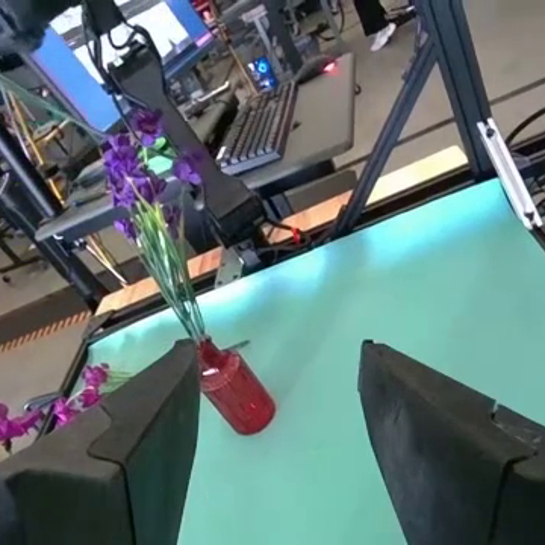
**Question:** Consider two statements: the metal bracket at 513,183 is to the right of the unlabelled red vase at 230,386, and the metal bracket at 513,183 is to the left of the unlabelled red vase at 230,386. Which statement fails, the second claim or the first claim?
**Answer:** the second claim

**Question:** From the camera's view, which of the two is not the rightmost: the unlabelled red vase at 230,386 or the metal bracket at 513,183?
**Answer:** the unlabelled red vase

